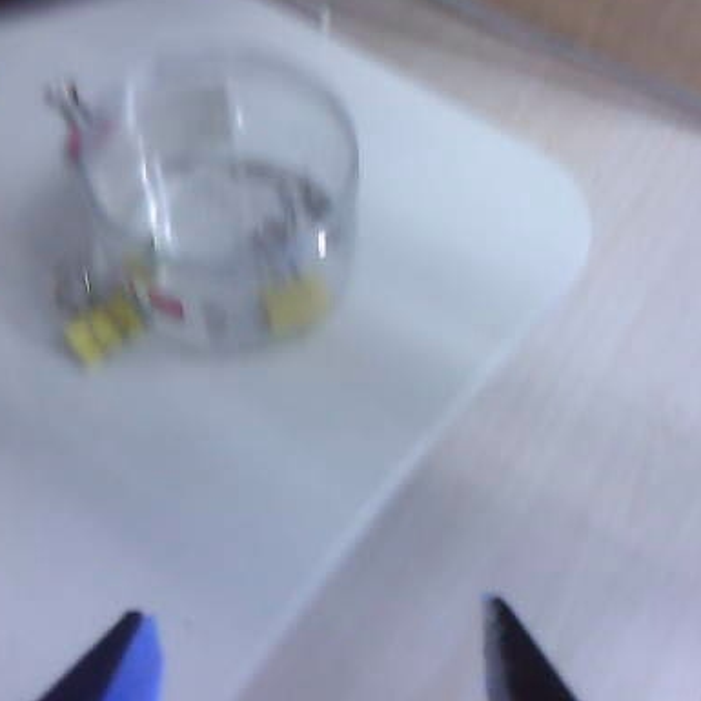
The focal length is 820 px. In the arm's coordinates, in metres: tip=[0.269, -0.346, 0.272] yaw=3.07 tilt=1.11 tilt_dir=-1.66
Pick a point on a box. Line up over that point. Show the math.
Box: pixel (230, 204)
Spot straight below the gripper: below the picture
Offset right in the picture: about -0.059 m
Offset up in the picture: about 0.213 m
Picture right, in the arm's axes = (cos(yaw), sin(yaw)) = (cos(3.07), sin(3.07)) = (-0.997, 0.072)
Picture up, in the arm's axes = (-sin(yaw), cos(yaw)) = (-0.072, -0.997)
Move = offset right * picture right + offset up * picture up = -0.059 * (-0.997, 0.072) + 0.213 * (-0.072, -0.997) = (0.043, -0.217) m
Goal = tip + move = (0.269, -0.346) + (0.043, -0.217) = (0.312, -0.563) m
Length of the move = sqrt(0.043^2 + (-0.217)^2) = 0.221 m
Lined up before the move (within 0.02 m)? 0.221 >= 0.02, so no
